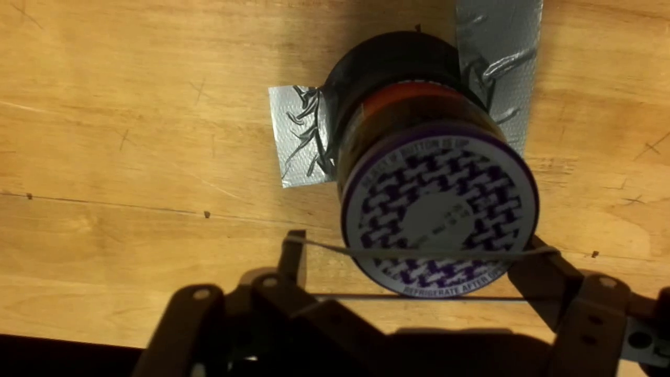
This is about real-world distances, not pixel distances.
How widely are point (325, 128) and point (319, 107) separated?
0.015m

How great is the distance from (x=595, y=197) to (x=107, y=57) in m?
0.343

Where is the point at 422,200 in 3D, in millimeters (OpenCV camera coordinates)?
(28, 4, 128)

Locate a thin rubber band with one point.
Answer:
(445,255)

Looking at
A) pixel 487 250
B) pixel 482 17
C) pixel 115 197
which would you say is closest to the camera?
pixel 487 250

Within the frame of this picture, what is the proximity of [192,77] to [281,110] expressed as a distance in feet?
0.197

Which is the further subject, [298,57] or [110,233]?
[110,233]

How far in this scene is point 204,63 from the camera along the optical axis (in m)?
0.244

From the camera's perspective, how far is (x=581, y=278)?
0.402 ft

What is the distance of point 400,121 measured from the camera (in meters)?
0.134

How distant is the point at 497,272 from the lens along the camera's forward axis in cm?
13.9

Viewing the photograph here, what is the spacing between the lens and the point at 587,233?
28.6 cm

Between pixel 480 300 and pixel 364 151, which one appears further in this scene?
pixel 480 300

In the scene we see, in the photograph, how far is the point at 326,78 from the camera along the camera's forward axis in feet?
0.803

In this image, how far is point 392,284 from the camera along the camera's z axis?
0.465ft

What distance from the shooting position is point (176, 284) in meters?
0.324

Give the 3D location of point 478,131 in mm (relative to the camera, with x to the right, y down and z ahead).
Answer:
(43, -18, 118)

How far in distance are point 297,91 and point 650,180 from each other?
0.249 m
